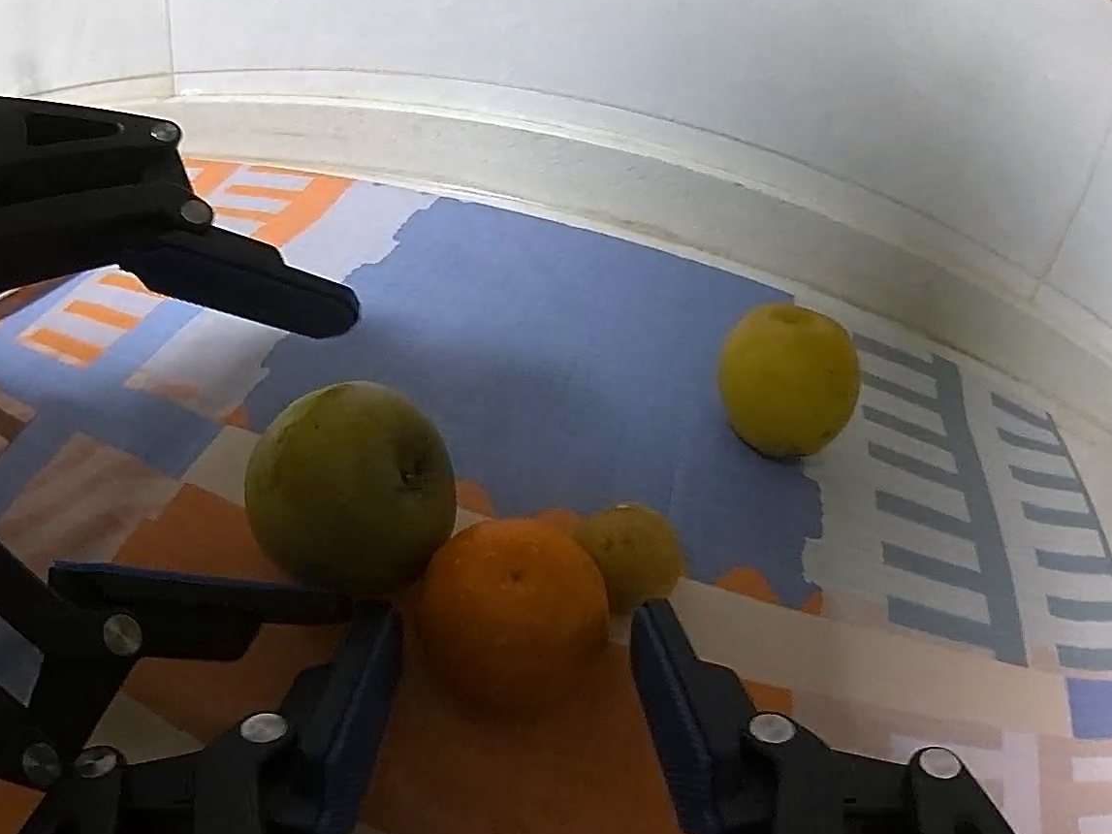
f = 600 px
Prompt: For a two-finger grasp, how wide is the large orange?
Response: 38 mm.

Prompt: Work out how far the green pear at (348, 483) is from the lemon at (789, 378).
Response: 128 mm.

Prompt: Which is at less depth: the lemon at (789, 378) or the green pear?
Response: The green pear.

